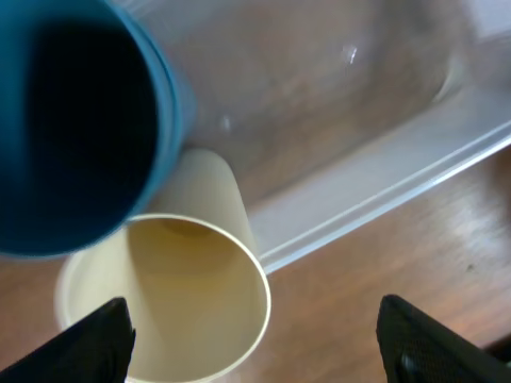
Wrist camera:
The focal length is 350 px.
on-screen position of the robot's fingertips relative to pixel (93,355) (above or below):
above
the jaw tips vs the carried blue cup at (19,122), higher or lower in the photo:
lower
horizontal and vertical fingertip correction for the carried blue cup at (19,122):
left 9.9 cm / up 3.5 cm
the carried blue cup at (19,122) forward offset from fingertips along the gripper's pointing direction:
7.1 cm
